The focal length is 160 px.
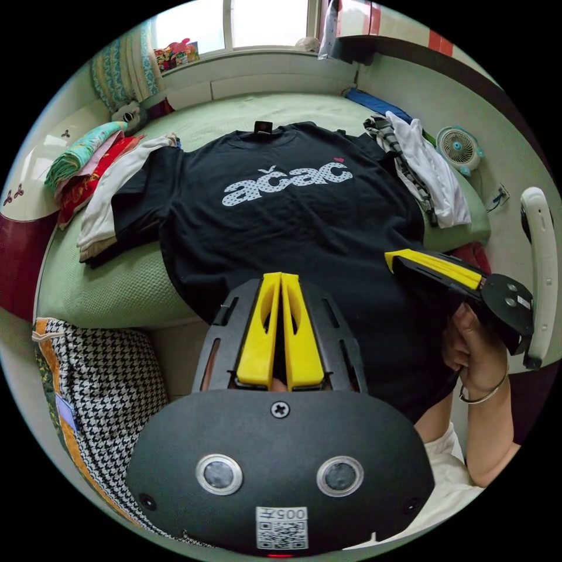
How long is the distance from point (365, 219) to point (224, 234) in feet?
0.90

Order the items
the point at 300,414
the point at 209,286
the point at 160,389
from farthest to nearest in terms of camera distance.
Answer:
the point at 160,389 → the point at 209,286 → the point at 300,414

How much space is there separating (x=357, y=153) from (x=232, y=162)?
0.35m

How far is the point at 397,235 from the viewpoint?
27.2 cm

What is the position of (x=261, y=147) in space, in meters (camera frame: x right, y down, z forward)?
(-0.067, -0.406, 0.370)

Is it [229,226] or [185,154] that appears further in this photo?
[185,154]

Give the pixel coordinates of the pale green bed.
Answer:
(105, 287)

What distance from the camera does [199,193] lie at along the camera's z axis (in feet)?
1.03

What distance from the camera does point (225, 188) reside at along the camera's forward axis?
32.0cm

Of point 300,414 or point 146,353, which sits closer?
point 300,414

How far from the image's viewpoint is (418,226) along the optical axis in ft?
0.99

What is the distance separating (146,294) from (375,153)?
704 millimetres

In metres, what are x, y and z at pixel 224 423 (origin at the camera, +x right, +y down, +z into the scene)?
(-0.021, 0.047, 0.043)

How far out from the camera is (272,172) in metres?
0.33

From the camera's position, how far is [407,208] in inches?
11.70

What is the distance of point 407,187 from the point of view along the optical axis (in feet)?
1.04

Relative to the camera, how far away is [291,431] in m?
0.04

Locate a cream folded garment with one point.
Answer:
(102, 205)

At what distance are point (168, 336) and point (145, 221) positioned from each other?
2.050 ft
